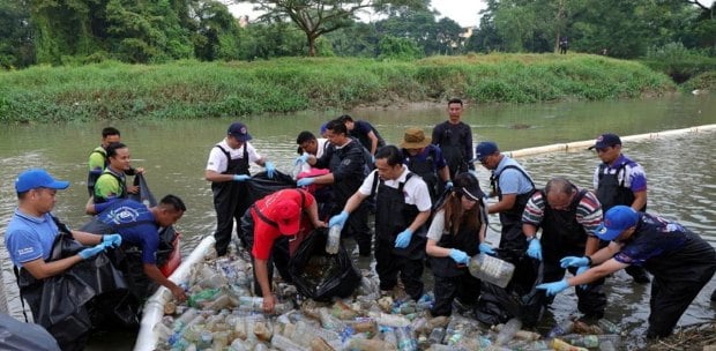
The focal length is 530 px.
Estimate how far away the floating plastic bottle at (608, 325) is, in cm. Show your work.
Edge pixels: (598, 321), (620, 332)
Real size ~ 20.7 cm
Size in pixels = sqrt((620 - 598)**2 + (332 - 321)**2) = 25 px
Depth = focal length * real size / size in pixels = 530 * 20.7 / 25 = 438.8 cm
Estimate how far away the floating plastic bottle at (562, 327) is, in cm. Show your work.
Edge pixels: (548, 336), (573, 322)
Real size ~ 24.2 cm
Size in pixels = sqrt((573 - 548)**2 + (336 - 322)**2) = 29 px
Depth = focal length * real size / size in pixels = 530 * 24.2 / 29 = 442.3 cm
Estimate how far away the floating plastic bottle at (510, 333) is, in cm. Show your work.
Edge pixels: (495, 344), (519, 320)
Real size ~ 27.8 cm
Size in pixels = sqrt((519 - 495)**2 + (344 - 320)**2) = 34 px
Depth = focal length * real size / size in pixels = 530 * 27.8 / 34 = 433.4 cm
